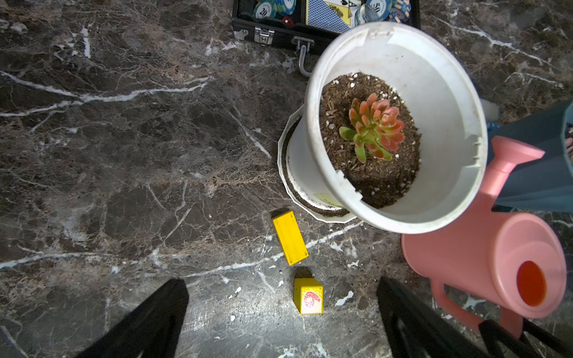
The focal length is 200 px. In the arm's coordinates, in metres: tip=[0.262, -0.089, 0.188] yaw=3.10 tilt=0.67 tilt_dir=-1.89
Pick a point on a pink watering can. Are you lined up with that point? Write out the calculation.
Pink watering can: at (496, 255)
Spot straight below the gripper: (252, 238)
Offset right in the picture ~ 0.220 m
Offset up in the picture ~ -0.007 m
Picture right, in the arm's axes = (cos(yaw), sin(yaw)) = (cos(3.10), sin(3.10)) = (-0.999, 0.042)
Picture up, in the arm's axes = (-sin(yaw), cos(yaw)) = (-0.042, -0.999)
Move = offset right * picture right + offset up * picture up = 0.220 * (-0.999, 0.042) + (-0.007) * (-0.042, -0.999) = (-0.219, 0.016) m
Target = tip + move = (0.262, -0.089) + (-0.219, 0.016) = (0.043, -0.073) m
Length of the move = sqrt((-0.219)**2 + 0.016**2) = 0.220 m
Lined up (within 0.02 m)? 0.220 >= 0.02, so no
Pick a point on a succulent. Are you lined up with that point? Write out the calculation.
Succulent: at (379, 134)
Spot straight below the gripper: (252, 238)
Offset right in the picture ~ 0.107 m
Offset up in the picture ~ 0.100 m
Picture right, in the arm's axes = (cos(yaw), sin(yaw)) = (cos(3.10), sin(3.10)) = (-0.999, 0.042)
Picture up, in the arm's axes = (-sin(yaw), cos(yaw)) = (-0.042, -0.999)
Move = offset right * picture right + offset up * picture up = 0.107 * (-0.999, 0.042) + 0.100 * (-0.042, -0.999) = (-0.111, -0.095) m
Target = tip + move = (0.262, -0.089) + (-0.111, -0.095) = (0.151, -0.184) m
Length of the move = sqrt((-0.111)**2 + (-0.095)**2) = 0.146 m
Lined up (within 0.02 m)? 0.146 >= 0.02, so no
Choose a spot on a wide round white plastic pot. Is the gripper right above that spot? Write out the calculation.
Wide round white plastic pot: at (386, 50)
Spot straight below the gripper: (252, 238)
Offset right in the picture ~ 0.111 m
Offset up in the picture ~ 0.172 m
Picture right, in the arm's axes = (cos(yaw), sin(yaw)) = (cos(3.10), sin(3.10)) = (-0.999, 0.042)
Picture up, in the arm's axes = (-sin(yaw), cos(yaw)) = (-0.042, -0.999)
Move = offset right * picture right + offset up * picture up = 0.111 * (-0.999, 0.042) + 0.172 * (-0.042, -0.999) = (-0.118, -0.167) m
Target = tip + move = (0.262, -0.089) + (-0.118, -0.167) = (0.144, -0.256) m
Length of the move = sqrt((-0.118)**2 + (-0.167)**2) = 0.204 m
Lined up (within 0.02 m)? 0.204 >= 0.02, so no
